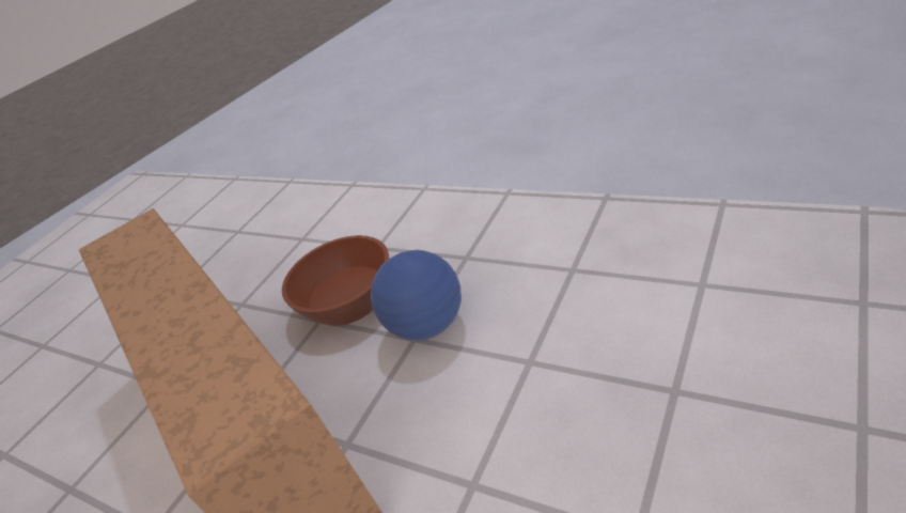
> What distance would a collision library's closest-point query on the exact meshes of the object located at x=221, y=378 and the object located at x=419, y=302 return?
Approx. 1.8 inches.
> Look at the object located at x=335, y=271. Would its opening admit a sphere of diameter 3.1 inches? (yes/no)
No.
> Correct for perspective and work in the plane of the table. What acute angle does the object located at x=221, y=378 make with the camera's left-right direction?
Approx. 52°.
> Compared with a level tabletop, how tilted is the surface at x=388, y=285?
Approx. 36°.
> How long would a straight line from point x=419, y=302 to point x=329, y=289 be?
Approx. 3.2 inches.
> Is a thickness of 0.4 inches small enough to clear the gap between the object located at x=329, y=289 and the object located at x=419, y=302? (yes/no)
No.
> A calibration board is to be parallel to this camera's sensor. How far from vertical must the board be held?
Approx. 37°.
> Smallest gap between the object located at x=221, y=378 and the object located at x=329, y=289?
Approx. 0.9 inches.
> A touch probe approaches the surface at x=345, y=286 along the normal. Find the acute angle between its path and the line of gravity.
Approx. 0°.
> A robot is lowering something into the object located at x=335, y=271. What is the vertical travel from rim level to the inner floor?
Approx. 0.6 inches.
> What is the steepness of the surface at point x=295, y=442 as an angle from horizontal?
Approx. 90°.
